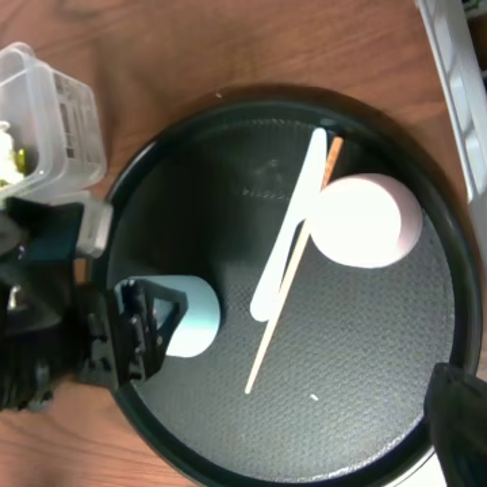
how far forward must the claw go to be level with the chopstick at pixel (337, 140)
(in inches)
Approximately 11.5 in.
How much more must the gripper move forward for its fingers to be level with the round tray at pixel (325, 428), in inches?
8.0 in or so.
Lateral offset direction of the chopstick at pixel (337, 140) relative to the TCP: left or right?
Pretty sure it's right.
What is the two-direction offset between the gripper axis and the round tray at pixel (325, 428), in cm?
Go 10.4 cm right and 23.0 cm down.
